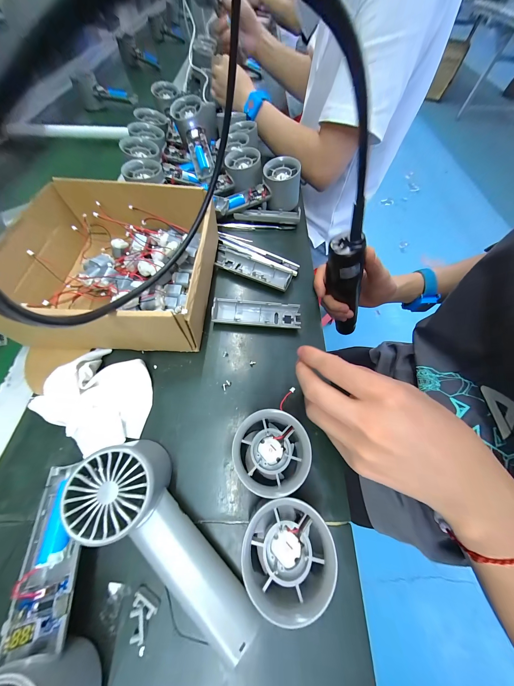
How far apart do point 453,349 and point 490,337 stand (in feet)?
0.17

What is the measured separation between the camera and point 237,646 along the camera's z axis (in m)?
0.14

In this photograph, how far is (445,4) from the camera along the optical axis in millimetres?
295

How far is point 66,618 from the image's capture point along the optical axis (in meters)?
0.13

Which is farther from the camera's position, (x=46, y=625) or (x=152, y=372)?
(x=152, y=372)

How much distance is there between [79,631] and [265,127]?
722mm

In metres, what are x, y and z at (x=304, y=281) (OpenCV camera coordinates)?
(0.066, -0.087, 0.305)

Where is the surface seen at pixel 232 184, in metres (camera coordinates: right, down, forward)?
(-0.040, -0.262, 0.359)

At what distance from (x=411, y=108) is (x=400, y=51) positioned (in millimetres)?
162

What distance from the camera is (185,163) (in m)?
0.39

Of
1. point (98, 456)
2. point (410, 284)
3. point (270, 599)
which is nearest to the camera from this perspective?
point (270, 599)

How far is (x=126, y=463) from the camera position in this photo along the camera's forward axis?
0.15 metres

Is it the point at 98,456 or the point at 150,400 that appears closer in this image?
the point at 98,456

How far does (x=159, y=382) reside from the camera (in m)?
0.23

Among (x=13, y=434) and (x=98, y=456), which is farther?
(x=13, y=434)

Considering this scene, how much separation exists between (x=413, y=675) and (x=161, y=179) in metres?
1.53

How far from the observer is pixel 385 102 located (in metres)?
0.34

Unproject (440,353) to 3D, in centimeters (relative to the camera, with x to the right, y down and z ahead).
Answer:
(26.1, 1.5, 30.9)

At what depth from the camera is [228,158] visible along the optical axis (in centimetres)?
35.6

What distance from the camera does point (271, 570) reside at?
5.32 inches

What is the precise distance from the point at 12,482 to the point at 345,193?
0.75m

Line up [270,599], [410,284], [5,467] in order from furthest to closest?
[410,284] > [5,467] > [270,599]

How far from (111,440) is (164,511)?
8.3 centimetres
